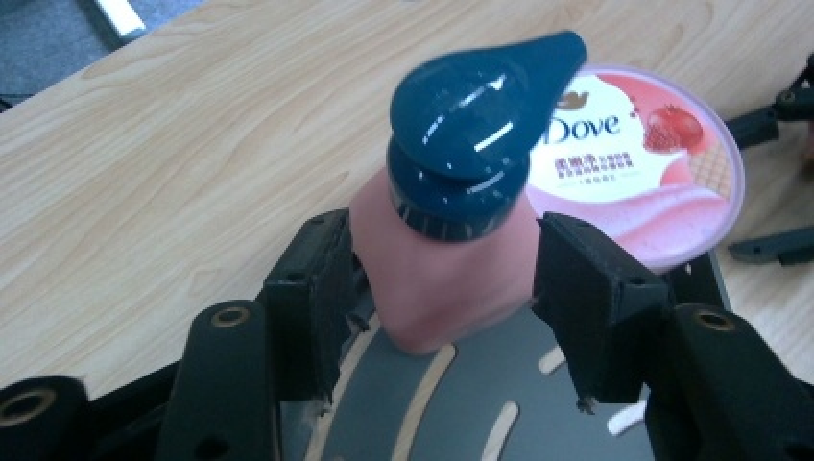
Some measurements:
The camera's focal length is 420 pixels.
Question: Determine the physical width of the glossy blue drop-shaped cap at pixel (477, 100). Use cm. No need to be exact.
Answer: Approx. 4 cm.

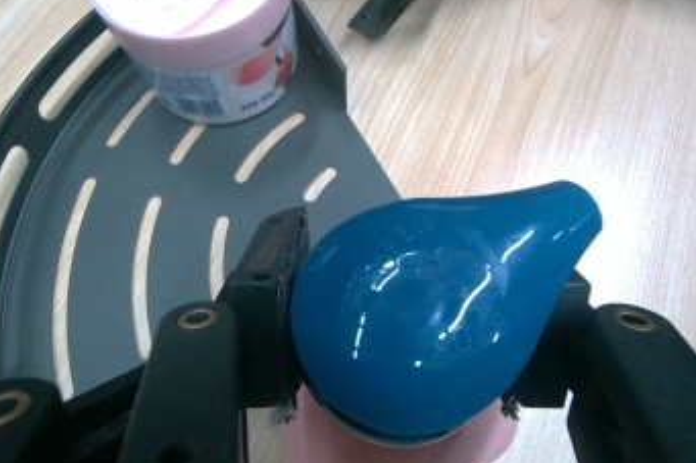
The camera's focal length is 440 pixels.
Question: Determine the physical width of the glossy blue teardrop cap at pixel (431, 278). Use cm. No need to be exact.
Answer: Approx. 5 cm.

